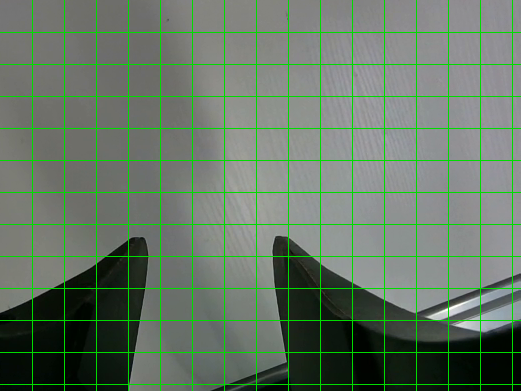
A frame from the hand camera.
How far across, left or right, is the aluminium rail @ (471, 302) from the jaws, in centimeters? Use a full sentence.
The TCP must translate sideways to align with the aluminium rail @ (471, 302), by 23.5 centimetres to the right.
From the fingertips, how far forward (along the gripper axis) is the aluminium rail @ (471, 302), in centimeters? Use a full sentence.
Along where the gripper points, the separation between its tips and the aluminium rail @ (471, 302) is 7.1 centimetres.
